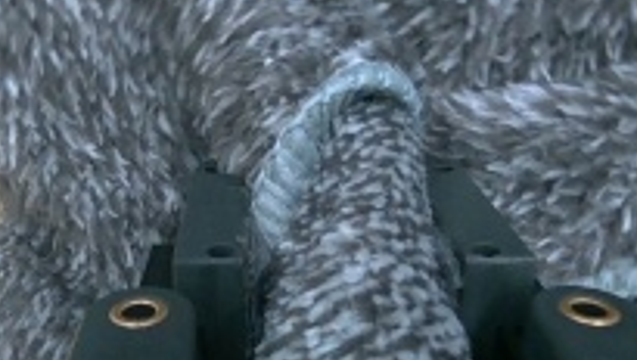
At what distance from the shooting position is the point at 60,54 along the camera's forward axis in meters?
0.119

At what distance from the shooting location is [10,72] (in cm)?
11.6

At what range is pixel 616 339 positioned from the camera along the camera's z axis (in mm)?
71

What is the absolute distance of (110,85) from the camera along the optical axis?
118 mm

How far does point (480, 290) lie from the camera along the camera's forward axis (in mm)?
82

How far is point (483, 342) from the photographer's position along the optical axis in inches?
3.29

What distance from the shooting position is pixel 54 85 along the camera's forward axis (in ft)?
0.384

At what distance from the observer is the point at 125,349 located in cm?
6.7

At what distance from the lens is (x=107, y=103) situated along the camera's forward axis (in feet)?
0.383
